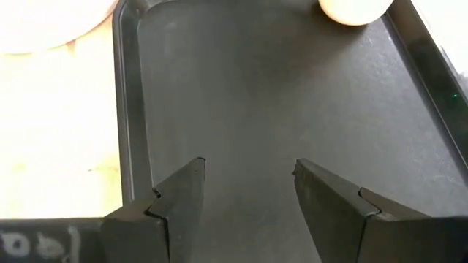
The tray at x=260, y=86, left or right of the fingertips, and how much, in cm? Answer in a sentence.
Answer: The off-center distance of the tray at x=260, y=86 from the gripper centerline is 2.0 cm right.
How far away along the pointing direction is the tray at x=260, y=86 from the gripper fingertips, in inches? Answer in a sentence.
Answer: Projected onto the approach axis, the distance from the fingertips to the tray at x=260, y=86 comes to 6.6 in.
